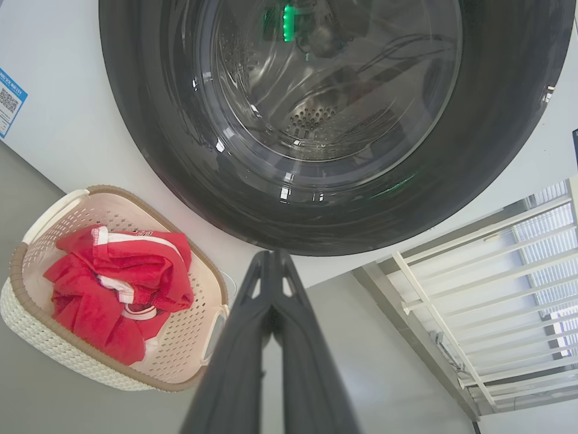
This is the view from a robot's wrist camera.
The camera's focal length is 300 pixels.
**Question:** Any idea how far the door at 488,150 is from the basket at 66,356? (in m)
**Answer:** 0.556

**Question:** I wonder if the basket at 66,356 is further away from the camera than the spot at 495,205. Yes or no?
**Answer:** no

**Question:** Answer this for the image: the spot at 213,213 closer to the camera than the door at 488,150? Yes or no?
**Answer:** no

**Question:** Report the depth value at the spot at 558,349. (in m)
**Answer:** 1.981

